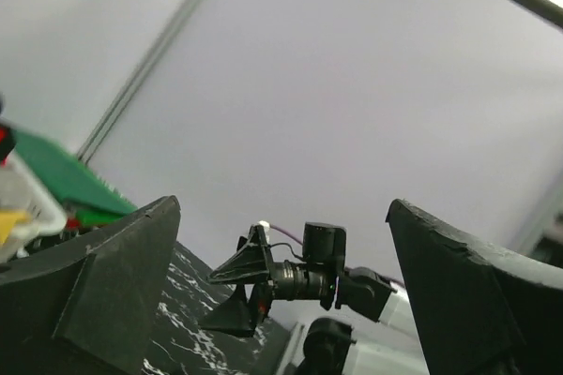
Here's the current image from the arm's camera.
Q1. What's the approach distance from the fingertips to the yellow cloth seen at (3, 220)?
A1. about 3.6 inches

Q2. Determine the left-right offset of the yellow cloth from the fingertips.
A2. left 10.7 inches

